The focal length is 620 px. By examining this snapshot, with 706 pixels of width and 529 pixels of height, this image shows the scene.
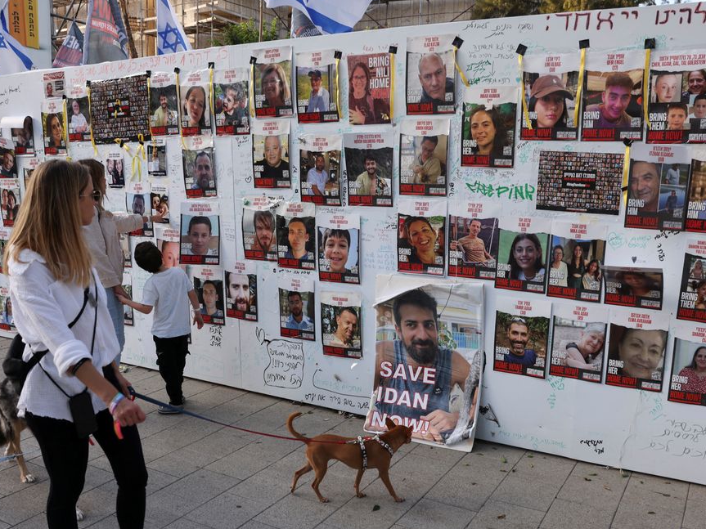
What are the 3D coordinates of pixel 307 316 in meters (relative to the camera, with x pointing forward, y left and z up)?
(5.49, 0.40, -0.46)

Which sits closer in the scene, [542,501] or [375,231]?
[542,501]

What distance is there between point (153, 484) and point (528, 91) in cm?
371

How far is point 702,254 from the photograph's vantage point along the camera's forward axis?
385cm

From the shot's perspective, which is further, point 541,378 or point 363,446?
point 541,378

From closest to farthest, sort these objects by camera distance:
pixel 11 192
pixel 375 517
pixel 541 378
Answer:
pixel 375 517 → pixel 541 378 → pixel 11 192

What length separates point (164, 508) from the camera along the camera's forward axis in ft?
12.9

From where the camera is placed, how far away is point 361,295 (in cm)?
518

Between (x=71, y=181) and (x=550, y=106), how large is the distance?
3034mm

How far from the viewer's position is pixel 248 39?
28.7m

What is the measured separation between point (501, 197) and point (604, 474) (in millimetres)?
2071

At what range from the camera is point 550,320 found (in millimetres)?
4375

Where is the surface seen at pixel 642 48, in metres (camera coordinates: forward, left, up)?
(3.89, -1.85, 1.38)

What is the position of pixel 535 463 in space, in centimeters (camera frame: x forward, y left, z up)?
(441, -132, -144)

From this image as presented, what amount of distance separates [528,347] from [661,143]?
165cm

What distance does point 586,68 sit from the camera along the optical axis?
4.06 meters

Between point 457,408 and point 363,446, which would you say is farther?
point 457,408

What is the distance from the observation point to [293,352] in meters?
5.63

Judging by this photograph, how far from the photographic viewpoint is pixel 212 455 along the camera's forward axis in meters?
4.72

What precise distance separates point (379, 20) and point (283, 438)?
37650 millimetres

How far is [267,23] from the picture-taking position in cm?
3748

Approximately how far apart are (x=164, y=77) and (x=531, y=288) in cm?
396

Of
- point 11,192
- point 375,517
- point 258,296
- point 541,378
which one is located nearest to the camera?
point 375,517
